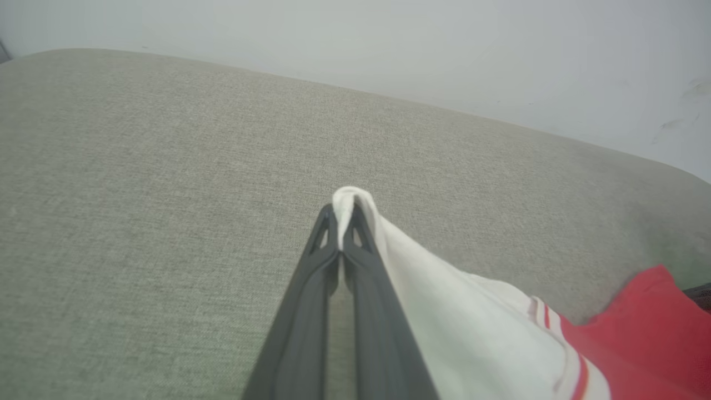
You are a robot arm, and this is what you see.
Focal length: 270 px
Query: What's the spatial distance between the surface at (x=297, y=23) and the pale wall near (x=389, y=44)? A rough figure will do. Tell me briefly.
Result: 16 cm
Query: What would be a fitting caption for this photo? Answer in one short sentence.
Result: A gripper pinches white fabric with red stripes in front of a grey upholstered surface.
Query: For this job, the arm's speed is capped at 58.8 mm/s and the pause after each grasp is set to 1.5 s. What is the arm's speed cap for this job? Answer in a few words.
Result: 58.8 mm/s
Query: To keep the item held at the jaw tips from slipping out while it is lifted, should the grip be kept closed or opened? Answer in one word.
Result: Closed
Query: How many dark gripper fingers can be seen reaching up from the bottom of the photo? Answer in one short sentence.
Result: There are two gripper fingers.
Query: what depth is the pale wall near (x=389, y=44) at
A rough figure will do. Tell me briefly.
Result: Depth: 48 cm.
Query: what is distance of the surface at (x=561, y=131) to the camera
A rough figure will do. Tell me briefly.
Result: Somewhere near 61 cm.
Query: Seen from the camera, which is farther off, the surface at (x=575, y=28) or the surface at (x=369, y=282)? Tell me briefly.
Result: The surface at (x=575, y=28) is farther.
